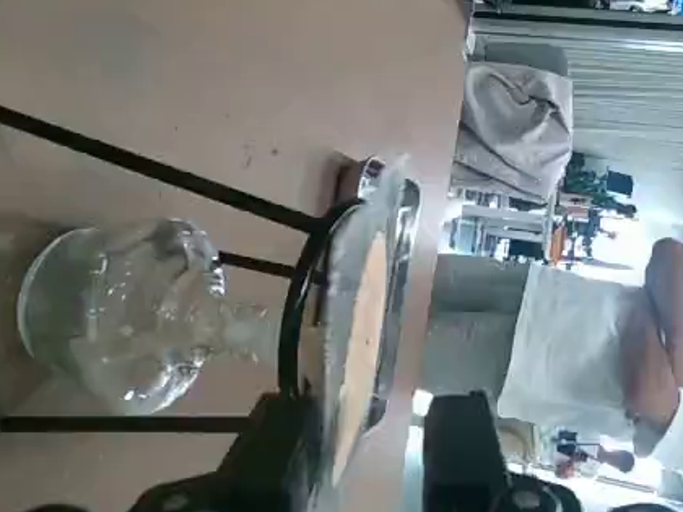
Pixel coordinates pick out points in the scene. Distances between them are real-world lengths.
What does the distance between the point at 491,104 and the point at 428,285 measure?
908mm

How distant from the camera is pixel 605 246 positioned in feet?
18.392

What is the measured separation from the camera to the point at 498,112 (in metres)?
1.640

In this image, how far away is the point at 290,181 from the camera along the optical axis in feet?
1.465

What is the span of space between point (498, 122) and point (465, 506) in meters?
1.633

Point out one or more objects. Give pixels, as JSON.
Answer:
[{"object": "round tan disc", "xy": [363, 316]}, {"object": "tiny clear glass burner", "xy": [119, 316]}, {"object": "black wire stand", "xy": [217, 192]}]

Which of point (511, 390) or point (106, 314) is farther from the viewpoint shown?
point (511, 390)

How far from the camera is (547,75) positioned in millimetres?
1634

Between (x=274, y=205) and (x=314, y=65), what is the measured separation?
0.923 ft

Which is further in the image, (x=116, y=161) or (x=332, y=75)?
(x=332, y=75)

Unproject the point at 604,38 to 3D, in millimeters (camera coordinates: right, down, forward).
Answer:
(370, -308, 836)

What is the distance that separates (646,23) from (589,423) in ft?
2.458

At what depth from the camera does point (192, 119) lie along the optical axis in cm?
33.2

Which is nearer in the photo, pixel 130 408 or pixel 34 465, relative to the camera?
pixel 130 408

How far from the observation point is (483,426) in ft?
0.426

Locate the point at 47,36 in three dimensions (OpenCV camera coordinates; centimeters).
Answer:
(-10.8, -8.2, 24.3)

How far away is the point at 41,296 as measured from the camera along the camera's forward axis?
0.247 m

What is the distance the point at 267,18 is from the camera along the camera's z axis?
38.4 centimetres
